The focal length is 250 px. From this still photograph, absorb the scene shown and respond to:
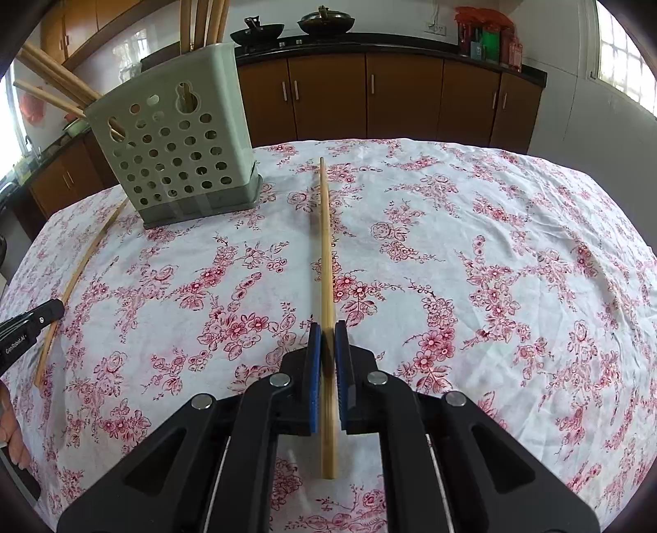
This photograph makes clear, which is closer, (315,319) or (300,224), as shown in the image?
(315,319)

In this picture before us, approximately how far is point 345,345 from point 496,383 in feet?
0.292

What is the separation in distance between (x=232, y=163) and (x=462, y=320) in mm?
196

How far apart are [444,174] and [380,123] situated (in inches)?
45.90

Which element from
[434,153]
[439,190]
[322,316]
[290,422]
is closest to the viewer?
[290,422]

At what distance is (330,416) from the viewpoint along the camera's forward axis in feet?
0.327

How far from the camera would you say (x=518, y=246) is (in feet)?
0.549

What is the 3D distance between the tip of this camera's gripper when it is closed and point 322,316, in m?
0.011

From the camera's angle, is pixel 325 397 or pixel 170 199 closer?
pixel 325 397

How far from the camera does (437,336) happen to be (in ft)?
0.413

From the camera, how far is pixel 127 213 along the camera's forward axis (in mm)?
234

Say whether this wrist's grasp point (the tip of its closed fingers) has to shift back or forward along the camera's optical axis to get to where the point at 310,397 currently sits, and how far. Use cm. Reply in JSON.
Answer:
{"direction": "back", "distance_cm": 6.2}

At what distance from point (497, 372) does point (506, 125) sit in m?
1.685

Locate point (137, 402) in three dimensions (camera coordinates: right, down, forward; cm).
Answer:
(-11.3, 8.1, 10.2)

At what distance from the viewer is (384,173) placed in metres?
0.239

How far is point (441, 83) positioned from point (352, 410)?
1.473m

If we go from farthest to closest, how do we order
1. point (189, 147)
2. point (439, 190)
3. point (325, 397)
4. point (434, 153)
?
point (434, 153)
point (439, 190)
point (189, 147)
point (325, 397)

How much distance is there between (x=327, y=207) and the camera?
195mm

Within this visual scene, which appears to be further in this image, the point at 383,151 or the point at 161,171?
the point at 383,151

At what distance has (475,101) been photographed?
101.6 centimetres

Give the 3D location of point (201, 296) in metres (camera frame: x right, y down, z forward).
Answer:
(-0.083, 0.020, 0.152)

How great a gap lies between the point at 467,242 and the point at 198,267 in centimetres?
20.2

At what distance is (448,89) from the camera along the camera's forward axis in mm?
995

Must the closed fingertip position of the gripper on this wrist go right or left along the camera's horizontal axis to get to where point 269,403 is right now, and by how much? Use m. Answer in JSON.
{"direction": "left", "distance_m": 0.017}

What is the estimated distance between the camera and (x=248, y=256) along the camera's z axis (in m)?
0.173

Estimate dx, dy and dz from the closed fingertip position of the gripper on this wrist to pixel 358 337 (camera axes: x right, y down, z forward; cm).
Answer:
(1.5, 0.1, 0.1)

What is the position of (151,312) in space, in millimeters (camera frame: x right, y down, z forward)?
(-123, 32, 144)
